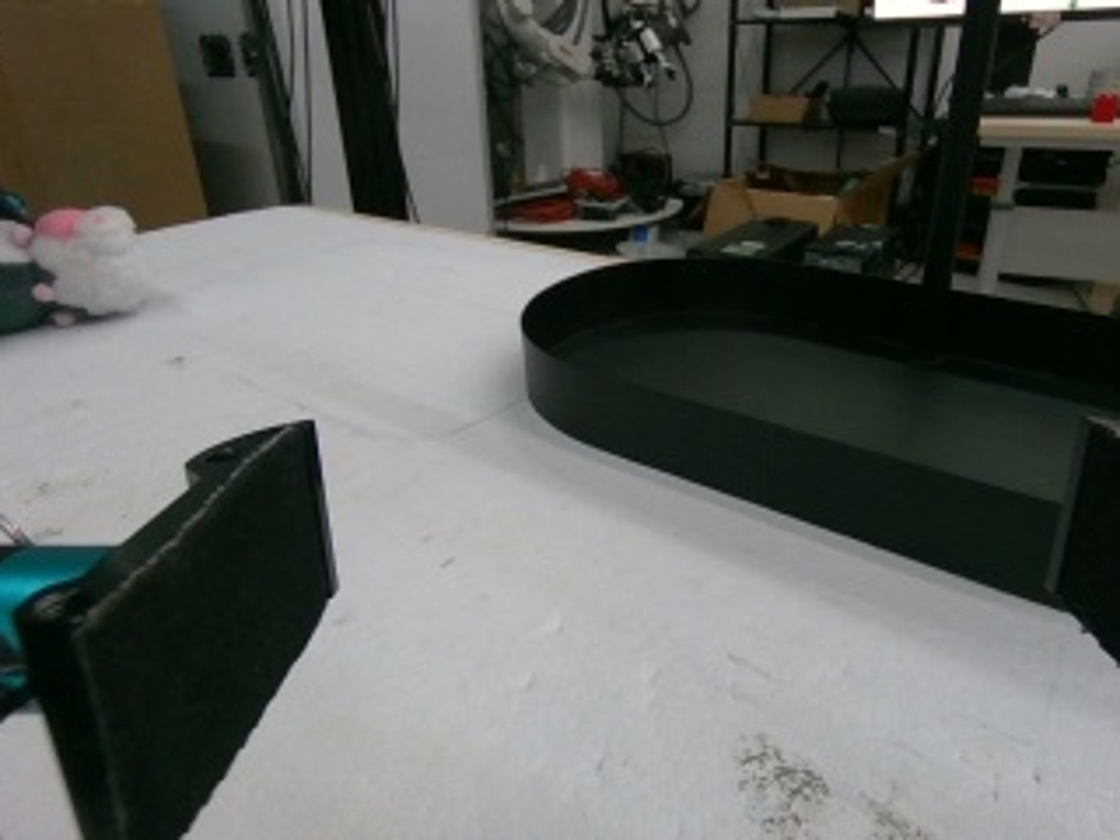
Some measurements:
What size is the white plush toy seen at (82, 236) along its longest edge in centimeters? 5.6 centimetres
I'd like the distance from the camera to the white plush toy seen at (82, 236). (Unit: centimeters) 38.5 centimetres
